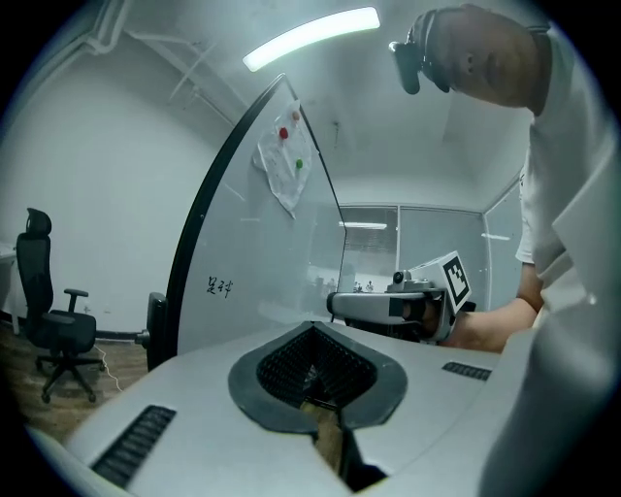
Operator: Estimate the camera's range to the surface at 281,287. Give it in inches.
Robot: 15.4 in.
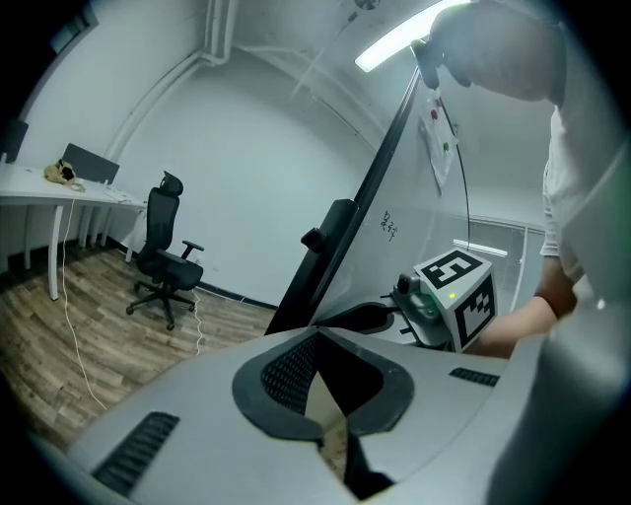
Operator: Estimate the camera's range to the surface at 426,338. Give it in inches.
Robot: 3.9 in.
